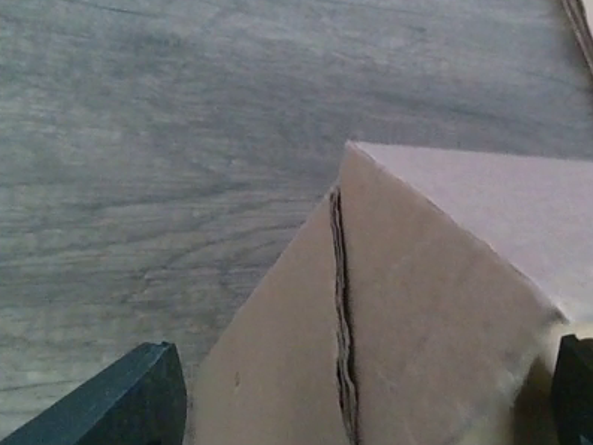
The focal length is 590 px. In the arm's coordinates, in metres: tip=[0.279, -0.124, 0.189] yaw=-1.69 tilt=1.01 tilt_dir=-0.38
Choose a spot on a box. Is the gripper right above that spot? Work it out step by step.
Box: pixel (378, 377)
Going straight down, the gripper lands at: (316, 400)
Gap right in the picture ≈ 0.007 m
Gap up in the picture ≈ 0.002 m
Picture right, in the arm's axes = (cos(yaw), sin(yaw)) = (cos(-1.69), sin(-1.69)) = (-0.119, -0.993)
Picture up, in the arm's axes = (-sin(yaw), cos(yaw)) = (0.993, -0.119)
Move = gap right × picture right + gap up × picture up = 0.007 × (-0.119, -0.993) + 0.002 × (0.993, -0.119) = (0.001, -0.007) m
Goal = tip + move = (0.279, -0.124) + (0.001, -0.007) = (0.280, -0.131) m
Length of the move = √(0.001² + (-0.007)²) = 0.007 m
Lined up (within 0.02 m)? 0.007 < 0.02, so yes
